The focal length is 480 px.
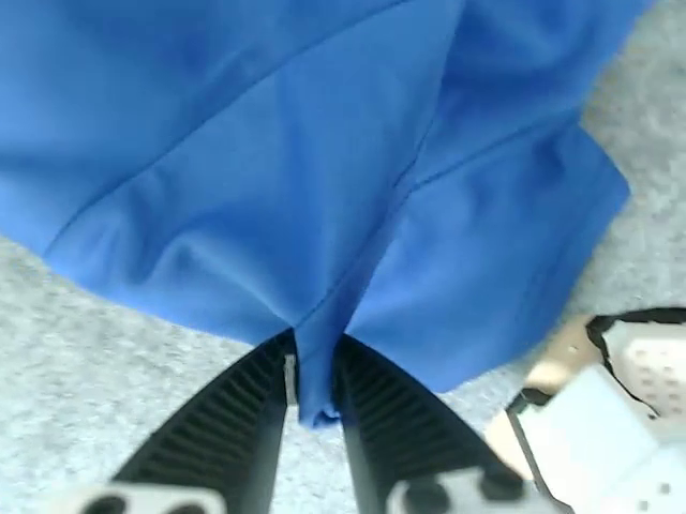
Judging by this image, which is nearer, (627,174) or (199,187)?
(199,187)

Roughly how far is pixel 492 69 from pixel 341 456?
18.9 cm

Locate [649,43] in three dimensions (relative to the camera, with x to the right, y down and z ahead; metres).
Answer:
(0.108, -0.075, 0.169)

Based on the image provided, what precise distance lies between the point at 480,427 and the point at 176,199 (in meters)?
0.175

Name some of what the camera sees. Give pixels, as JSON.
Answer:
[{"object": "bright blue fabric shirt", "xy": [323, 160]}]

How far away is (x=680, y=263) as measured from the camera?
207 millimetres

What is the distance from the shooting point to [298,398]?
0.124 meters

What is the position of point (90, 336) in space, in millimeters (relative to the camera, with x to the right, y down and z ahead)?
(-106, 33, 205)

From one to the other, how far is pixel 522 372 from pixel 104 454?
201 millimetres

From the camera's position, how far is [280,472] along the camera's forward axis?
0.802ft

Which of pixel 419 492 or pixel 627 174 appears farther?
pixel 627 174

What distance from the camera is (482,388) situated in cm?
22.5

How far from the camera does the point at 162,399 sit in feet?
0.725

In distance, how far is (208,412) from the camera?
9.7 centimetres

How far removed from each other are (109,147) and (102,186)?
1.3 cm

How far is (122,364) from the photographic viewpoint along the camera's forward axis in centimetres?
21.2

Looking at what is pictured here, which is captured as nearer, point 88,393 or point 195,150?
point 195,150

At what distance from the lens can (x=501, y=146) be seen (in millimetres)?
159
